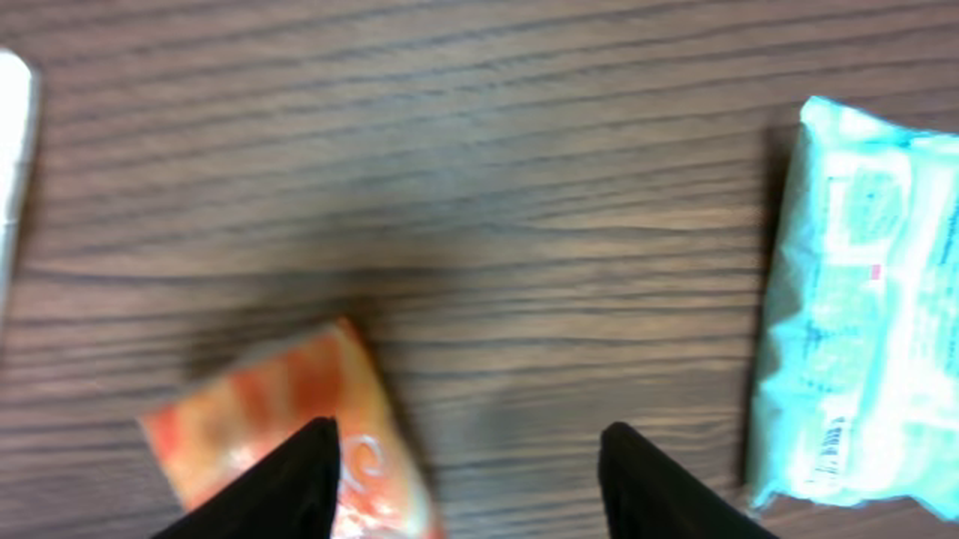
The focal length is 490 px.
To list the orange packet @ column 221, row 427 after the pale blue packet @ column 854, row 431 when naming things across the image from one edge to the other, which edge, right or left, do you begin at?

right

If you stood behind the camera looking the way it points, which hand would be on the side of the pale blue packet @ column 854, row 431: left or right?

right

